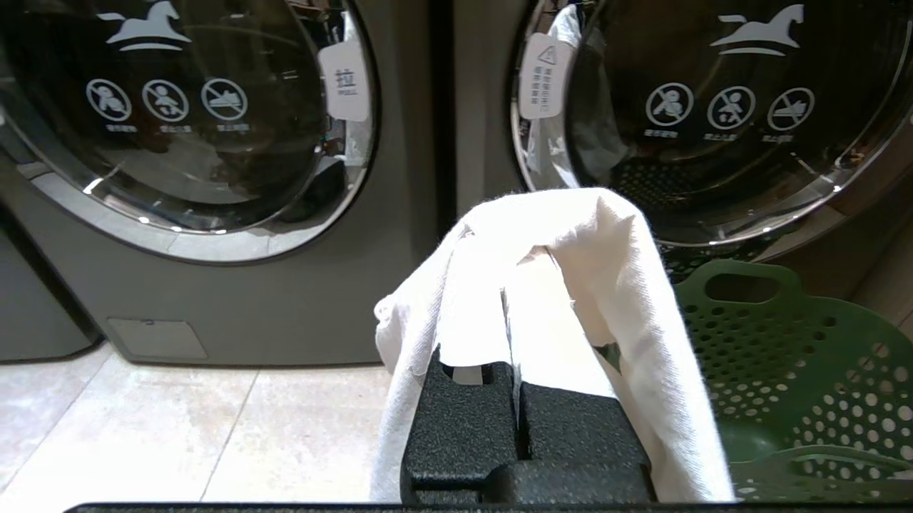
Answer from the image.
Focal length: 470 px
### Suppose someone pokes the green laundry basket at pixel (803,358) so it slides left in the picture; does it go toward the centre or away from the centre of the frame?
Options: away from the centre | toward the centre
toward the centre

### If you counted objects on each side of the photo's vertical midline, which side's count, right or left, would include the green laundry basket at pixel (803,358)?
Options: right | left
right

